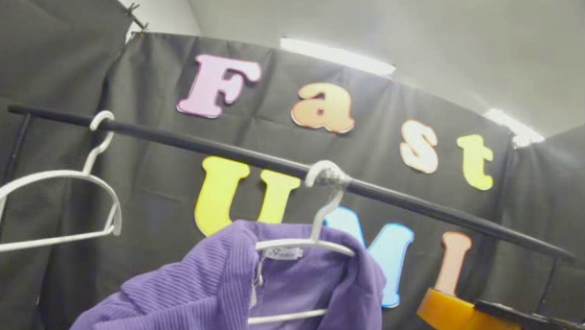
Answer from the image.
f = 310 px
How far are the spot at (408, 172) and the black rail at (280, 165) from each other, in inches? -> 30.7 in or so.
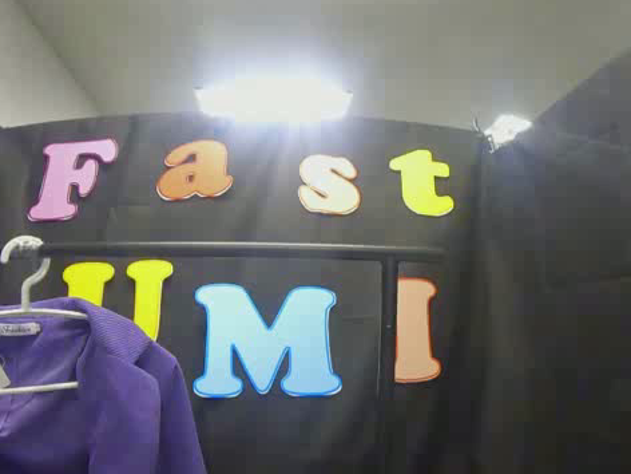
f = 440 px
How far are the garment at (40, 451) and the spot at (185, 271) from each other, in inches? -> 29.4 in or so.
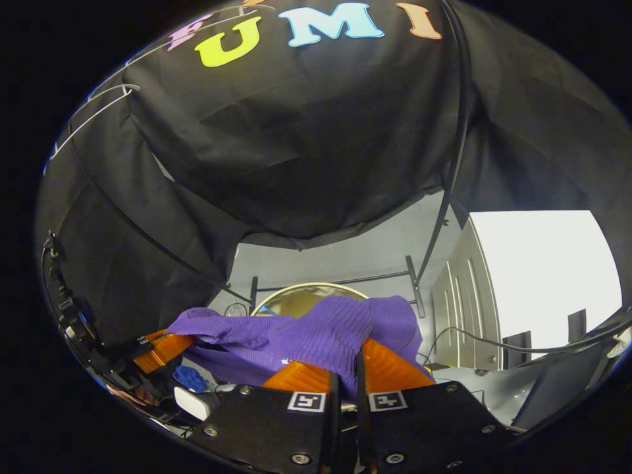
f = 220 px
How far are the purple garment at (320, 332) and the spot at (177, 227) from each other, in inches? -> 42.1 in or so.
